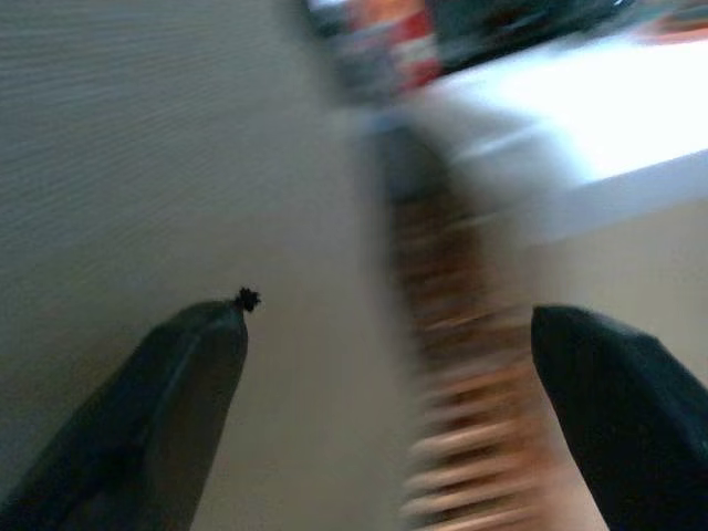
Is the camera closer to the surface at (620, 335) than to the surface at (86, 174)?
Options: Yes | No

Yes

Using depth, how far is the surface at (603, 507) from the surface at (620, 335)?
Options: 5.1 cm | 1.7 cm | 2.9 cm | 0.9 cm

2.9 cm

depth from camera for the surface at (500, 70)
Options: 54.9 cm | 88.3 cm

88.3 cm

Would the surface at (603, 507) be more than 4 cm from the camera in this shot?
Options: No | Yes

Yes

